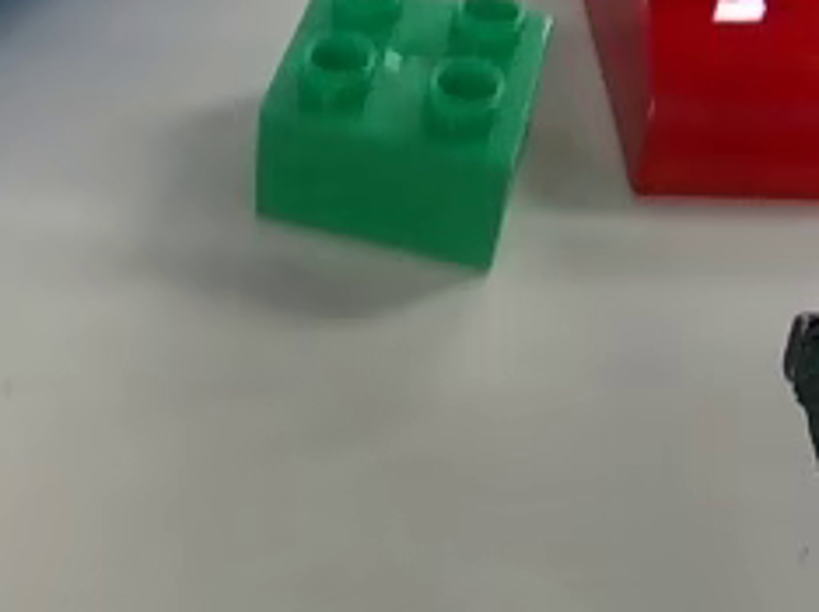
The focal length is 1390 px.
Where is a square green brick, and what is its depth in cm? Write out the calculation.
Location: (407, 110)
Edges: (275, 78), (526, 142)
Apparent size = √((526 − 275)² + (142 − 78)²) = 259 px
Physical size ≈ 3.1 cm
Depth = focal length × physical size ÷ apparent size = 1390 × 3.1 ÷ 259 = 16.6 cm
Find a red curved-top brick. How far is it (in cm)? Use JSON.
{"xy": [733, 36], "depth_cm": 17.6}
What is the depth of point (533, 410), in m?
0.156
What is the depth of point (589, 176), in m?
0.183
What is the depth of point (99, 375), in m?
0.160
